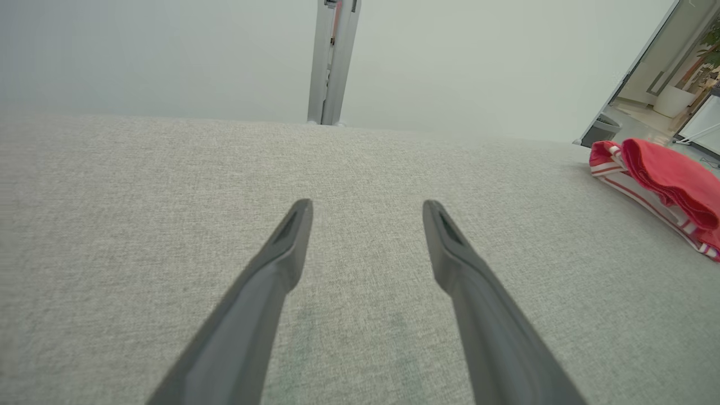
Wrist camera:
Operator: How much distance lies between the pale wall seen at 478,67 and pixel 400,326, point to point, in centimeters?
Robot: 71.2 centimeters
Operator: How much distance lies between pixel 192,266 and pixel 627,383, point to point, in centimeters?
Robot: 25.6 centimeters
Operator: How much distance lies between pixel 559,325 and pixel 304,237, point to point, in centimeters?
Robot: 17.7 centimeters
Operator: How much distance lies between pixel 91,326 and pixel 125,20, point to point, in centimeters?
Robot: 51.5 centimeters
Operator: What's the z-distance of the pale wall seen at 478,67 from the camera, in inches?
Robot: 26.7 inches
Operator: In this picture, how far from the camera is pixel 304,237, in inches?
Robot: 3.5 inches
